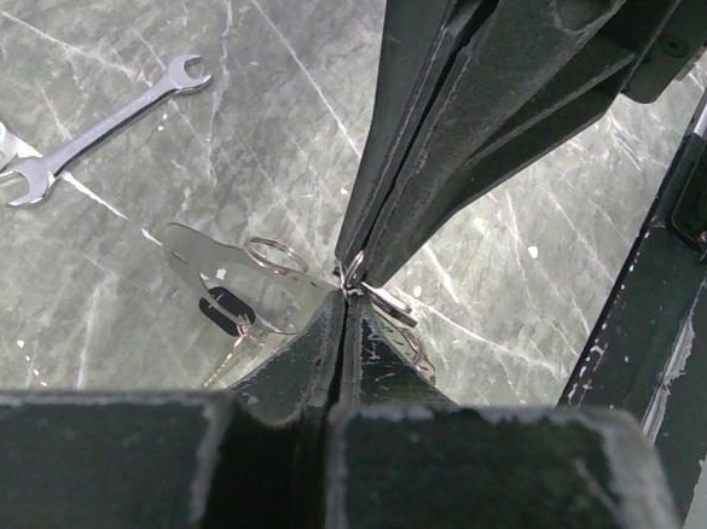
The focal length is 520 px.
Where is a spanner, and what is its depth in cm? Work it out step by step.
Pixel: (40, 169)
Edges: (26, 183), (190, 75)
Span in pixels = √((190 - 26)² + (183 - 75)²) = 196 px
True span ≈ 13.8 cm
Depth = focal length × true span / span in pixels = 520 × 13.8 / 196 = 36.6 cm
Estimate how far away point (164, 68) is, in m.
0.405
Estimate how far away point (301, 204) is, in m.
0.393
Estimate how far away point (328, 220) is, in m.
0.394
